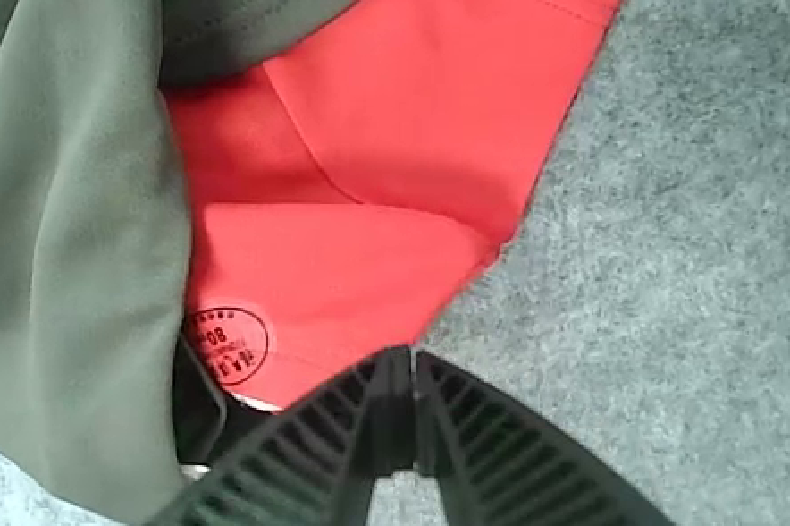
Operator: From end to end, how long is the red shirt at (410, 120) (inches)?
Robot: Roughly 5.3 in.
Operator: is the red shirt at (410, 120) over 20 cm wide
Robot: no
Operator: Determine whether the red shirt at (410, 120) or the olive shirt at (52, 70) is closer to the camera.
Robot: Closer: the olive shirt
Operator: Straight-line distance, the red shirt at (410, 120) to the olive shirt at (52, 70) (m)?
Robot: Somewhere around 0.094 m.
